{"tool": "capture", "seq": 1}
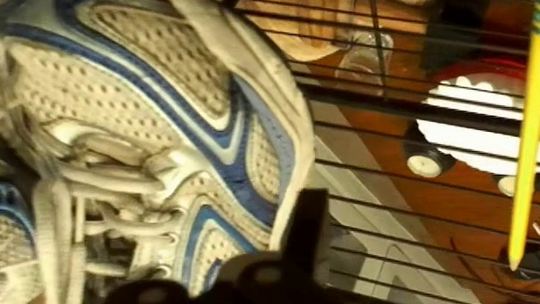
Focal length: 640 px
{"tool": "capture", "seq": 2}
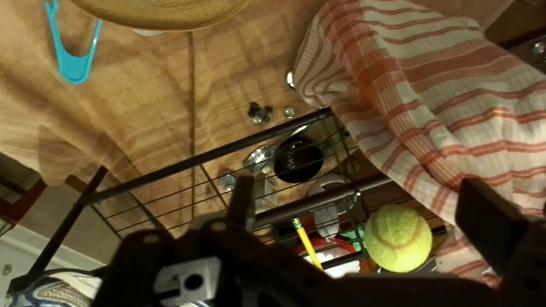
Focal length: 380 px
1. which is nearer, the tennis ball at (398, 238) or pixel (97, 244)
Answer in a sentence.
Comparing how far the tennis ball at (398, 238) and pixel (97, 244) are from the camera, the nearer is the tennis ball at (398, 238).
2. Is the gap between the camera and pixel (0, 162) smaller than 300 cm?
yep
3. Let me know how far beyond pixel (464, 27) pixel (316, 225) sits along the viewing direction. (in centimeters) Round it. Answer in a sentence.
Behind pixel (464, 27), at a greater camera distance, sits pixel (316, 225), by 28 cm.
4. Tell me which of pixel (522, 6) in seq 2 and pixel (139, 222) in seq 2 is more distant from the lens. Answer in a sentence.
Of pixel (522, 6) in seq 2 and pixel (139, 222) in seq 2, the more remote from the camera is pixel (139, 222) in seq 2.
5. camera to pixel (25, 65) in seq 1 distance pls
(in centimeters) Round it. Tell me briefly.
Pixel (25, 65) in seq 1 is at a depth of 22 cm.
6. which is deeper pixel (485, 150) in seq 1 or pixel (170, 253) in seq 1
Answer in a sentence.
Of pixel (485, 150) in seq 1 and pixel (170, 253) in seq 1, the more distant from the viewpoint is pixel (485, 150) in seq 1.
